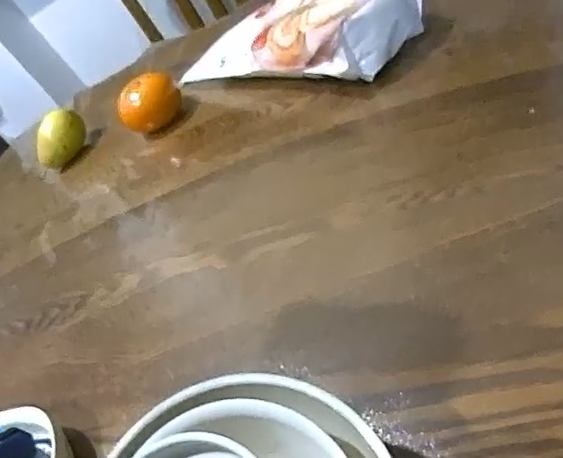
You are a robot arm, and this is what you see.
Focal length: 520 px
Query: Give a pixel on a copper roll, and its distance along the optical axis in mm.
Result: I can't see the copper roll here.
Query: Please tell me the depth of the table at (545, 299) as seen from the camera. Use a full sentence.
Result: The distance from the camera to the table at (545, 299) is 225 mm.
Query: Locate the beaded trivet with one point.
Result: I can't see the beaded trivet here.
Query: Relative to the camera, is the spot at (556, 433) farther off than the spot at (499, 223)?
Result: no
